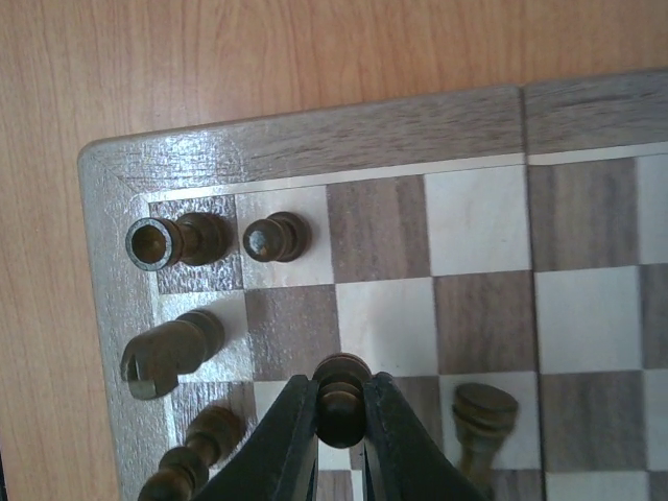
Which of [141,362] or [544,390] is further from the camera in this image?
[544,390]

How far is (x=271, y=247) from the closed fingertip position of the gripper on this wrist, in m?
0.039

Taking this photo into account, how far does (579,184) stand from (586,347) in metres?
0.048

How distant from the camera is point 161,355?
103 millimetres

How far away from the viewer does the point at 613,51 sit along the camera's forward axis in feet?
0.444

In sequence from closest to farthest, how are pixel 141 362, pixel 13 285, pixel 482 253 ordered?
pixel 141 362, pixel 482 253, pixel 13 285

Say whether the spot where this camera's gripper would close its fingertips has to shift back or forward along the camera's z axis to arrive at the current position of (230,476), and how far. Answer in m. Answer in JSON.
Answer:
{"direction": "back", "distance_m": 0.043}

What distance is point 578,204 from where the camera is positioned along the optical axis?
116 millimetres

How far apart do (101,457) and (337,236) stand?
14.4 cm

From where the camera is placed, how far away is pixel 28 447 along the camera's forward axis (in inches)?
6.94

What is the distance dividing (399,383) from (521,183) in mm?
70

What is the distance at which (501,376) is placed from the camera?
12.3 centimetres

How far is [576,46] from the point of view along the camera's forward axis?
0.448 ft

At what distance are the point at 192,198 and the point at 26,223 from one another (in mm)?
90

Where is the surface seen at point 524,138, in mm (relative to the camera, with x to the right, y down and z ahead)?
(55, -32, 117)

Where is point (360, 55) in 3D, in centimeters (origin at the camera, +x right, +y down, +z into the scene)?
(0.9, -6.9, 14.6)

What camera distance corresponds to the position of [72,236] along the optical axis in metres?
0.166

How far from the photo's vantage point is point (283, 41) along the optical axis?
0.149m

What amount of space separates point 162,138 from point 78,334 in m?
0.095

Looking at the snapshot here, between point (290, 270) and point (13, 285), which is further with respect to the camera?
point (13, 285)

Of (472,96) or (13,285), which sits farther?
(13,285)

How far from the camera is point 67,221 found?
0.166 m

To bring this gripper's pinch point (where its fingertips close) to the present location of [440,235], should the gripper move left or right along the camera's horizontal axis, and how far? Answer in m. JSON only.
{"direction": "right", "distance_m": 0.031}

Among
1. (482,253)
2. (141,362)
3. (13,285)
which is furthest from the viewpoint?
(13,285)

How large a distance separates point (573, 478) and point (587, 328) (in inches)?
1.82

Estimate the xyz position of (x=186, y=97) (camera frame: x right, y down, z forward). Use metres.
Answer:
(-0.057, -0.058, 0.155)

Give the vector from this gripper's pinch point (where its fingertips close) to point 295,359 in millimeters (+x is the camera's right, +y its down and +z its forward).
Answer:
(-13, 1, 36)
